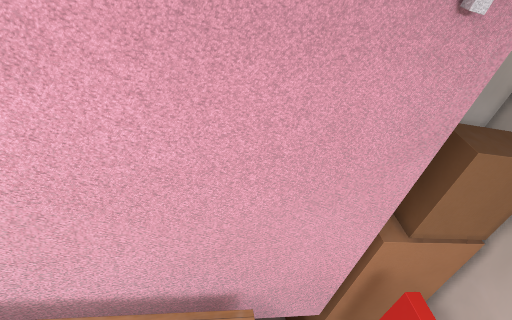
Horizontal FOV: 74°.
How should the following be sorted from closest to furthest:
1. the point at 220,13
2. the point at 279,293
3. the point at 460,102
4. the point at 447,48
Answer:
the point at 220,13 < the point at 447,48 < the point at 460,102 < the point at 279,293

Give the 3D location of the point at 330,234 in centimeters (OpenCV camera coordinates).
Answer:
(24.2, 24.2, 111.1)

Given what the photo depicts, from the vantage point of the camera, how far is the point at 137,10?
0.584 m

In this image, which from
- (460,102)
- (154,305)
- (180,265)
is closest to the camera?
(460,102)

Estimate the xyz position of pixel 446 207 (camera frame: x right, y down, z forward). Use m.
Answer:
(0.653, 0.163, 1.173)

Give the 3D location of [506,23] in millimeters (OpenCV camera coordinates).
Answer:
(538, -293, 735)

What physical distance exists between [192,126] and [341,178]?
444 millimetres

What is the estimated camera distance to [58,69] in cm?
62.2

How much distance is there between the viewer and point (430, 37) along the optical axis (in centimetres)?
72.2

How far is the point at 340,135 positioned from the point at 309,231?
0.370 m

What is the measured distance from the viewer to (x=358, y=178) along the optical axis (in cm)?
96.4

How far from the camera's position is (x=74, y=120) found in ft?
2.268

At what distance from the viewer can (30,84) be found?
0.630 meters

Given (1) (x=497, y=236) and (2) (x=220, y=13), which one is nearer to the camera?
(2) (x=220, y=13)

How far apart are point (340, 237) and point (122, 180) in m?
0.709

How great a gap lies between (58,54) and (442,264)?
1.492m

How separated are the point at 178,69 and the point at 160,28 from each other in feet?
0.270

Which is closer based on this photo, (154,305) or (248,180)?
(248,180)

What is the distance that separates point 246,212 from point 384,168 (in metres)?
0.406

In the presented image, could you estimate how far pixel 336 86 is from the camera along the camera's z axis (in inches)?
29.77

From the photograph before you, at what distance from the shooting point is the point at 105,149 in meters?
0.748

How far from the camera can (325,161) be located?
2.943 ft

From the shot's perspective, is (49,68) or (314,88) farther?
(314,88)
